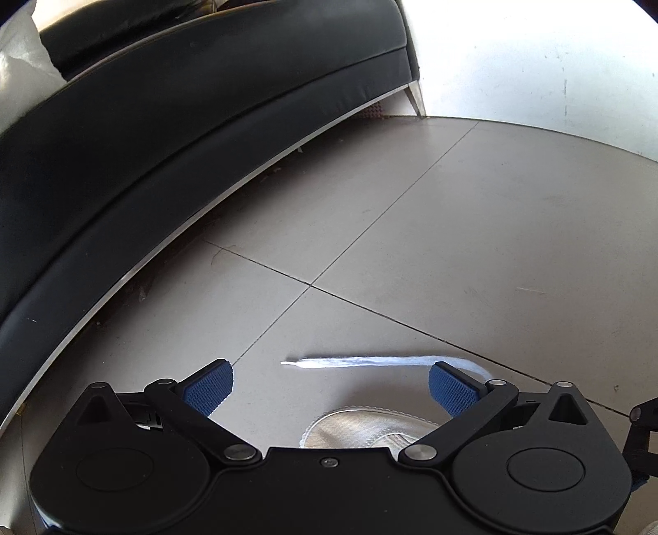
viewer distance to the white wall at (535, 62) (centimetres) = 45.3
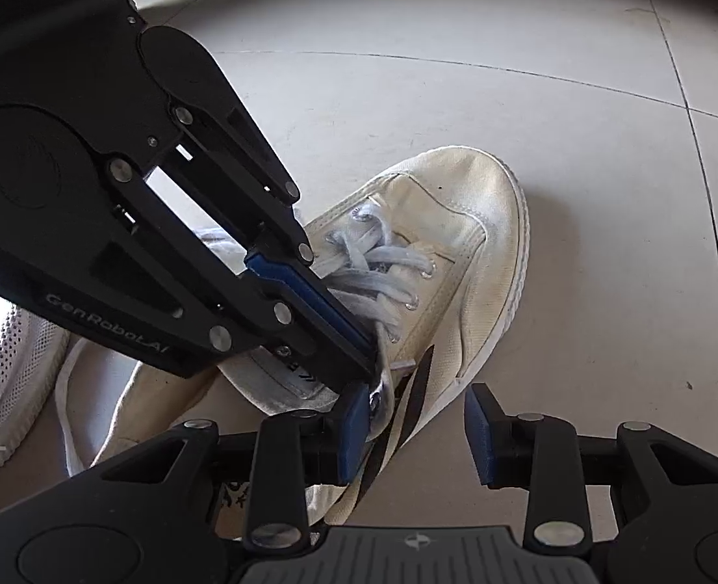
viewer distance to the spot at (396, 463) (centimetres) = 18.7
